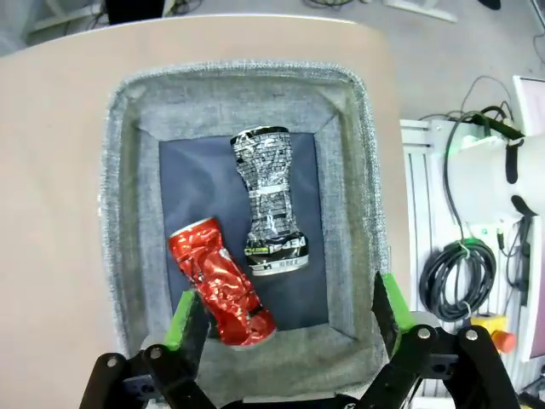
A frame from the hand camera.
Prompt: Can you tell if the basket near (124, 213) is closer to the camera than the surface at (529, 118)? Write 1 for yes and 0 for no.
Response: 1

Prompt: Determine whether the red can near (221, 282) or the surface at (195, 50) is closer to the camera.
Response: The red can near (221, 282), I think.

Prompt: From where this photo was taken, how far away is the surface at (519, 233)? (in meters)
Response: Approximately 0.484 meters.

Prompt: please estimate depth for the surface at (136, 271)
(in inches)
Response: The camera is 10.6 inches from the surface at (136, 271).

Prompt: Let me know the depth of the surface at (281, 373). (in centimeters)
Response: Depth: 27.3 centimeters.

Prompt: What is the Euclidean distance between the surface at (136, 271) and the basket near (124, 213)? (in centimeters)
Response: It's about 5.9 centimeters.

